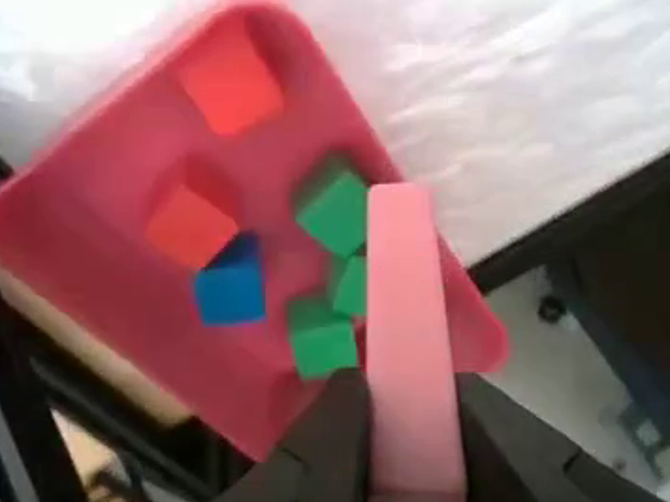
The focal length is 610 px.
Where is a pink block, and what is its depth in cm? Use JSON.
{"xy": [403, 335], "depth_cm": 10.3}
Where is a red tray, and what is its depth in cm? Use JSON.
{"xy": [34, 232], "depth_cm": 24.0}
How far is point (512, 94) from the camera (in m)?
0.278
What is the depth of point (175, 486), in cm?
34.8
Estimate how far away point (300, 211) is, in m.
0.272
